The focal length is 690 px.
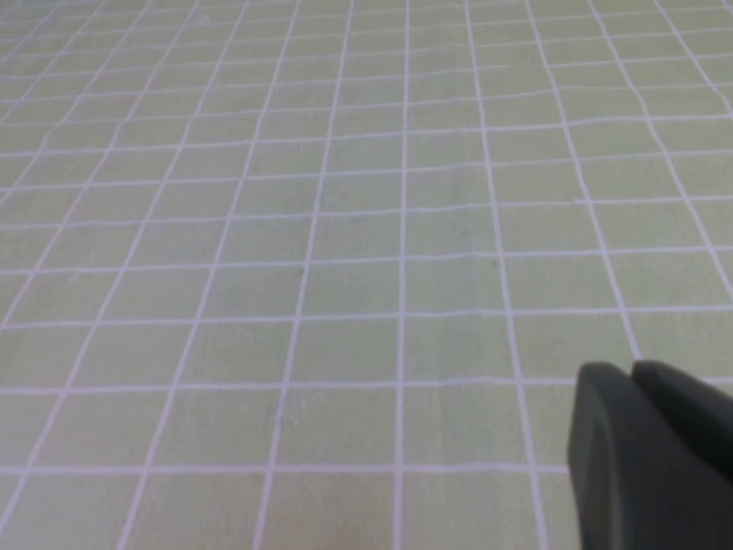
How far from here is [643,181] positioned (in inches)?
16.99

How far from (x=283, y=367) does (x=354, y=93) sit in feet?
0.90

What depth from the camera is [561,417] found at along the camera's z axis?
0.31 metres

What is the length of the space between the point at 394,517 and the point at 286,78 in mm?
394

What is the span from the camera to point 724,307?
35.2 cm

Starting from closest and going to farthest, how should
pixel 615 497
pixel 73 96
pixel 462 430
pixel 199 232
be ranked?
pixel 615 497 → pixel 462 430 → pixel 199 232 → pixel 73 96

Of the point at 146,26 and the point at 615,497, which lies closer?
the point at 615,497

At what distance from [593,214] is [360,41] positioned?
0.968 ft

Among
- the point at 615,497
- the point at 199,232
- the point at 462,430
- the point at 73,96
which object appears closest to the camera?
the point at 615,497

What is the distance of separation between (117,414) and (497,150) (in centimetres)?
29.2

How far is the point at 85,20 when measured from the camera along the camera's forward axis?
68.5 cm

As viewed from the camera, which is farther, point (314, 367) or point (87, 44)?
point (87, 44)

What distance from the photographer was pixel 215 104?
0.54m

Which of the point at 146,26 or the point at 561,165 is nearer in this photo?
the point at 561,165

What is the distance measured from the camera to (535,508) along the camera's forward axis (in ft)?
0.93

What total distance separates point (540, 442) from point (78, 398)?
0.22 meters

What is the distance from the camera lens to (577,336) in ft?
1.14

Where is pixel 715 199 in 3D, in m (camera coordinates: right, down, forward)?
(0.207, -0.053, 0.413)

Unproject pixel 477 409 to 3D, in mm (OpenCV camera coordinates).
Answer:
(52, 55, 321)

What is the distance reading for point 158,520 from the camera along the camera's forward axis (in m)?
0.29

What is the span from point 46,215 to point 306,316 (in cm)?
20.1

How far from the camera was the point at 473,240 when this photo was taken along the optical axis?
0.41 metres

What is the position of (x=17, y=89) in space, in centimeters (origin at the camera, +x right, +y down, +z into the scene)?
(-28.9, -16.7, 58.5)
